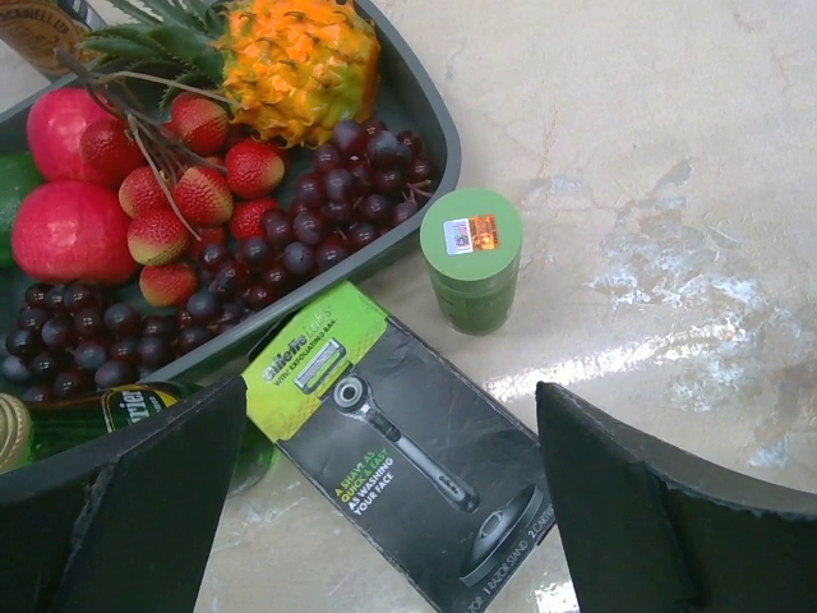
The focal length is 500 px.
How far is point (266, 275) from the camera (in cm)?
31.9
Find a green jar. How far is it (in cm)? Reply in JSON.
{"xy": [471, 256], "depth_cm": 23.5}
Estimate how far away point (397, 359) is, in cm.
28.0
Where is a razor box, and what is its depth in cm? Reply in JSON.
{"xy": [409, 446], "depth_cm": 26.6}
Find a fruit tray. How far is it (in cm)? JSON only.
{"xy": [421, 139], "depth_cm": 35.7}
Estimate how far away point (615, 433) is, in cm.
10.2
